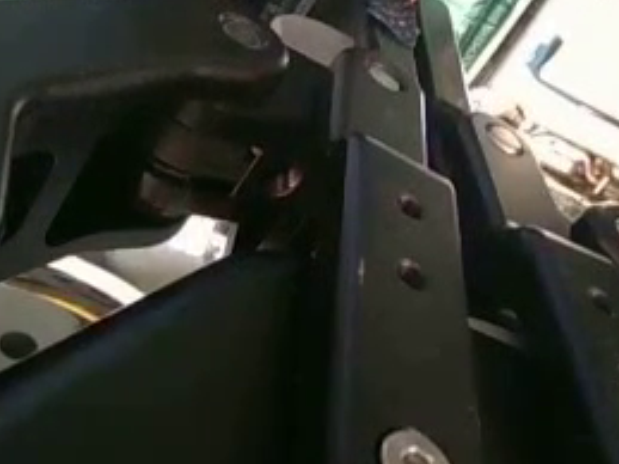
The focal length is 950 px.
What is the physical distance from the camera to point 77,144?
3.79 inches

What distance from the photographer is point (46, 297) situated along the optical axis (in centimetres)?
23.1

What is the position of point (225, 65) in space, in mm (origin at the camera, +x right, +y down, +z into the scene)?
(-9, -19, 104)

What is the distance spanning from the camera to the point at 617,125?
0.199 m

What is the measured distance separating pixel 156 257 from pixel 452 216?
0.457ft

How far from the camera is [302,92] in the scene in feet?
0.384

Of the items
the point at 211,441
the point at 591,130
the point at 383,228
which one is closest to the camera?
the point at 211,441

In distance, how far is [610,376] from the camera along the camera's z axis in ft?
0.284

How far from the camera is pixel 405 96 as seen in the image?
0.403 ft

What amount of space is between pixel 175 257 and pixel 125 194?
12.0 centimetres

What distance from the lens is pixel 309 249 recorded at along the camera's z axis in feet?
0.308

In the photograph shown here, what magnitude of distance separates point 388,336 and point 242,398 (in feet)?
0.041

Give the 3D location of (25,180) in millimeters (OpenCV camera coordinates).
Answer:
(-28, -5, 95)

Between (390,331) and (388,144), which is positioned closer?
(390,331)

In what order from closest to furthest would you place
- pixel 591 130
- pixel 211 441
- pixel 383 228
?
pixel 211 441 → pixel 383 228 → pixel 591 130

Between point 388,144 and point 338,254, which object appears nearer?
point 338,254

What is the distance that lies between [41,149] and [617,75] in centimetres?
13.6

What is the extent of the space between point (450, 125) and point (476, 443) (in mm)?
66

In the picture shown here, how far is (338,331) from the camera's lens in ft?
0.252

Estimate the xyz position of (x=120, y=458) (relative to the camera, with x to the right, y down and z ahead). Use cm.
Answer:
(-1.3, 1.5, 6.6)

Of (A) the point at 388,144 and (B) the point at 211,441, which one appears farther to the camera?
(A) the point at 388,144

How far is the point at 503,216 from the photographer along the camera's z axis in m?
0.111

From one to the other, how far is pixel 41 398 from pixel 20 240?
0.123 ft
